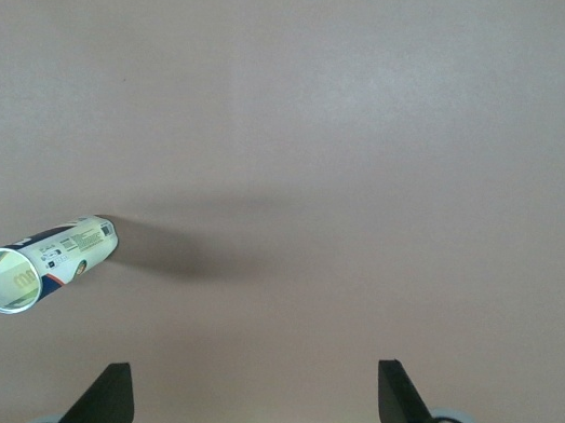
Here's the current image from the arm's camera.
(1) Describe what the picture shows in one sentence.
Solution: A printed cup lies on its side at the left of a plain, light brownish-grey surface, with two dark gripper fingers at the bottom edge.
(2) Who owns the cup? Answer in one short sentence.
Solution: I can't tell from the photo who owns it.
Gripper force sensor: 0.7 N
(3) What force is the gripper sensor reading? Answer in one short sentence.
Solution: The gripper force sensor reads 0.7 N.
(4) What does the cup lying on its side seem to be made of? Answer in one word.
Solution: Paper
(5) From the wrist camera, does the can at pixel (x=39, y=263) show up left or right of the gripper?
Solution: Left.
